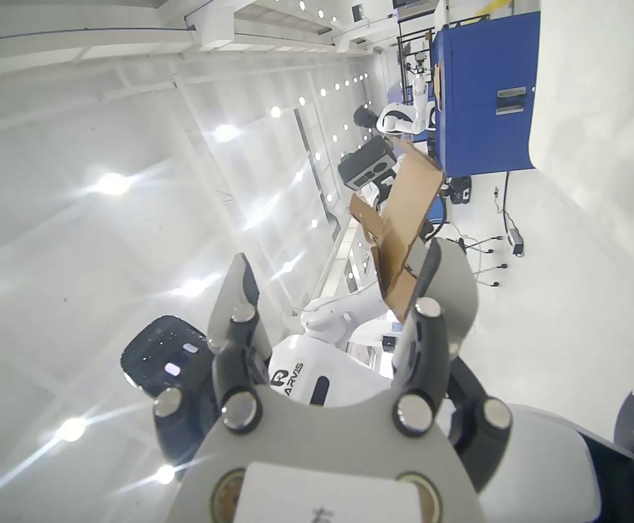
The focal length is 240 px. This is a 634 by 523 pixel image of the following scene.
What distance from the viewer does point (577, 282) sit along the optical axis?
1178 millimetres

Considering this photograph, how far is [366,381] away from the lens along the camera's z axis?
450 mm

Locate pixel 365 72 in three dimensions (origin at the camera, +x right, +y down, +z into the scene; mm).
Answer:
(1410, -5748, 7710)

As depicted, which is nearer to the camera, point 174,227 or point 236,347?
point 236,347

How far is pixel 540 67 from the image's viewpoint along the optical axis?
43.5 centimetres

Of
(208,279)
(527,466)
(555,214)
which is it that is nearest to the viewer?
(527,466)

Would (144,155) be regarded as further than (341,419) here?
Yes

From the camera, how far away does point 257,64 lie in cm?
529.3

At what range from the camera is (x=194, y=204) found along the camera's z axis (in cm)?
400.8

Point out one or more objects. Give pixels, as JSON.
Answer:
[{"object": "carton panel", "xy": [404, 213]}]

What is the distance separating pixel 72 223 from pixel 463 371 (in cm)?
416.5

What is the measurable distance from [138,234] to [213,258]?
4.016 ft

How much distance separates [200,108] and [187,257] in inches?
106.01

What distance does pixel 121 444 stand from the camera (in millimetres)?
2838

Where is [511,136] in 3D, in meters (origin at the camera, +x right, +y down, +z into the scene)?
(0.817, -0.478, 1.002)

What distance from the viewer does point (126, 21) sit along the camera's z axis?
297.3cm

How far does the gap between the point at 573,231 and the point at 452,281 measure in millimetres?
1739

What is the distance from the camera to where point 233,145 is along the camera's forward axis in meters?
4.70
